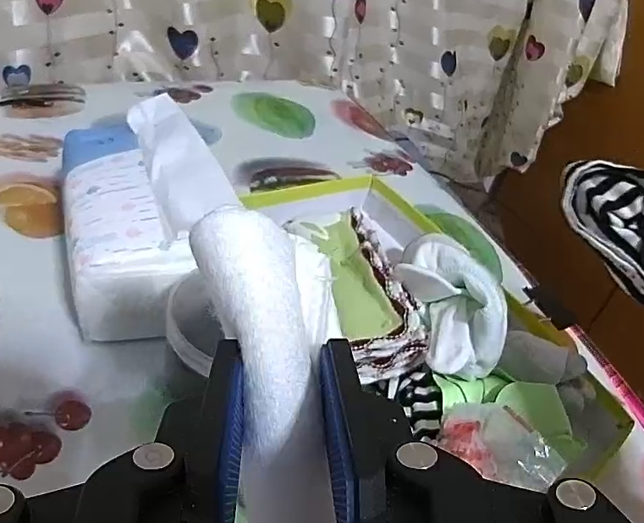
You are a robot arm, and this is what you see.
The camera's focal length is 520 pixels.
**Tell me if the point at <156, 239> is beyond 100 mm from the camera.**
yep

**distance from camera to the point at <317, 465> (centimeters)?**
11.2 cm

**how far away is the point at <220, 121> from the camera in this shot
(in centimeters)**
50.6 cm

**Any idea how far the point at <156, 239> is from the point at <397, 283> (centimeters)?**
12.2 cm

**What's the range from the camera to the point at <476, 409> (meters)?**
0.241 m

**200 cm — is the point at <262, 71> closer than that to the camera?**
yep

